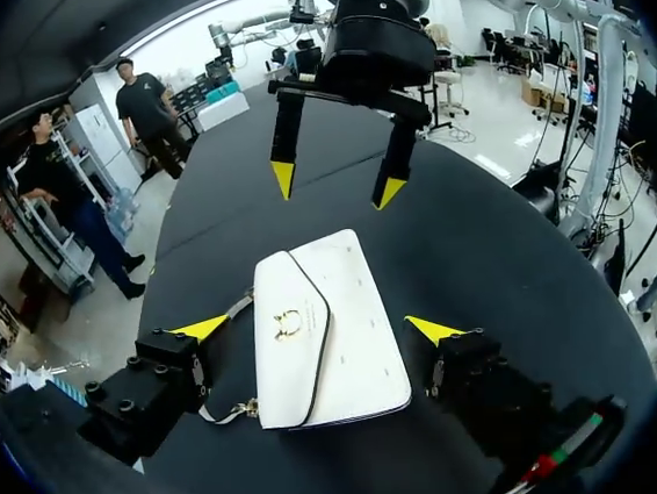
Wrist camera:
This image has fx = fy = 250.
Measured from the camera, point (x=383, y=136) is 56.2 centimeters away.
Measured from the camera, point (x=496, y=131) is 200.0 centimeters away.
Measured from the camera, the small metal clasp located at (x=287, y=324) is 23.1 centimeters away.
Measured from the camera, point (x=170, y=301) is 36.8 centimeters away.
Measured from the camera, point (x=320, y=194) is 45.8 centimeters away.
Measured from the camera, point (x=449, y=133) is 214.2 centimeters away.
